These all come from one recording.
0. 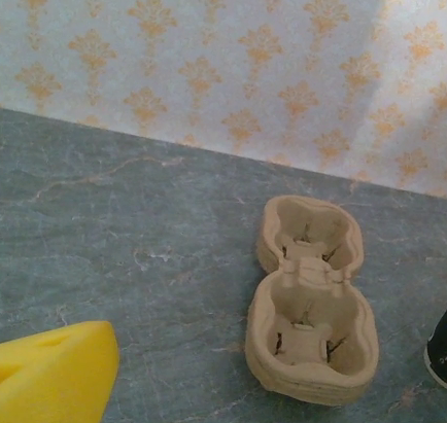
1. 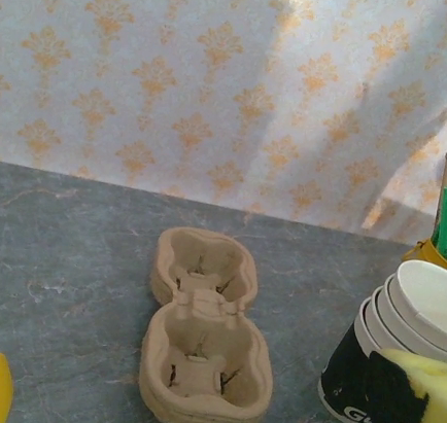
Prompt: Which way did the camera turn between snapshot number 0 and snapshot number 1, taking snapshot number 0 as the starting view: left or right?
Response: right

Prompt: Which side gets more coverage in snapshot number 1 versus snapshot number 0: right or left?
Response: right

